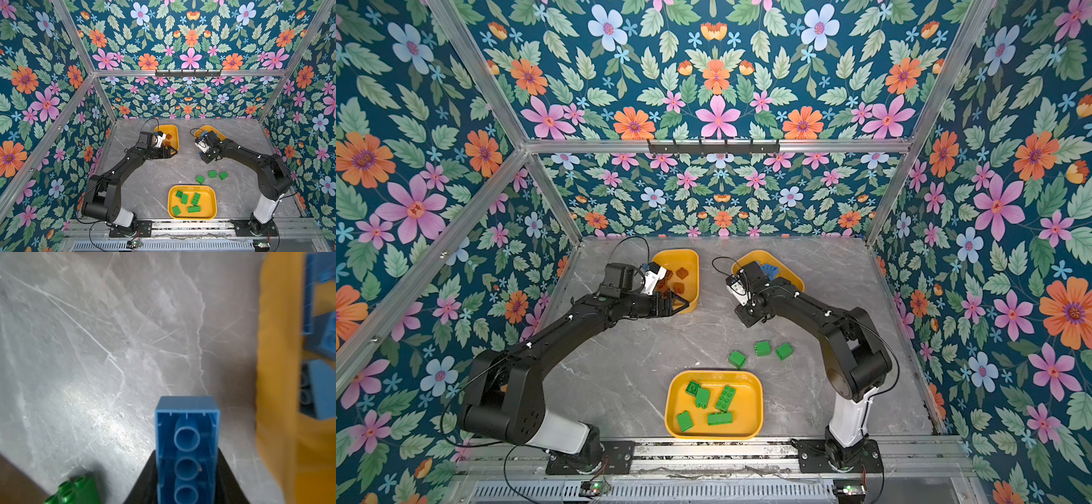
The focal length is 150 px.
The distance from the camera to the oblong blue brick @ 186,427 is 0.07 m.
The point at 301,427 has a depth from the camera of 0.15 m.
Measured point to point, the point at 189,371 and the oblong blue brick @ 186,427 are 0.09 m apart.
